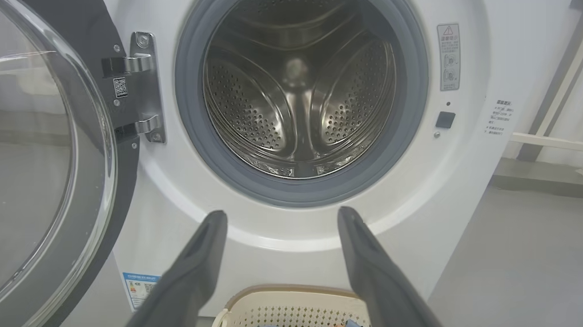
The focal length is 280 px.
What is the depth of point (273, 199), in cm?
44.9
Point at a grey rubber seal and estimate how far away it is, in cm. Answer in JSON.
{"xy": [324, 190], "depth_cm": 44.2}
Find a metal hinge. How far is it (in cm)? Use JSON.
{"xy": [136, 66], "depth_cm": 32.6}
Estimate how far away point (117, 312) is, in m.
0.575
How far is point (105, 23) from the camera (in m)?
0.277
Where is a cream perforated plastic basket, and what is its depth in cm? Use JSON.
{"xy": [304, 310], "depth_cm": 53.0}
